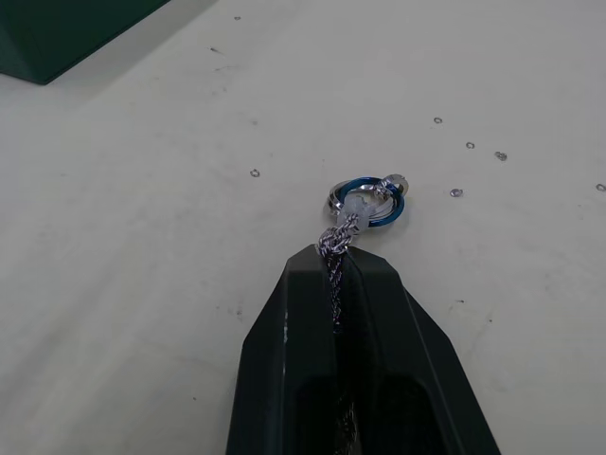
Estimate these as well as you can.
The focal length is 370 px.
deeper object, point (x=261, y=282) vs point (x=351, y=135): point (x=351, y=135)
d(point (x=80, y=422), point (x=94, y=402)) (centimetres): 0.4
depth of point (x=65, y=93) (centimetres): 15.0
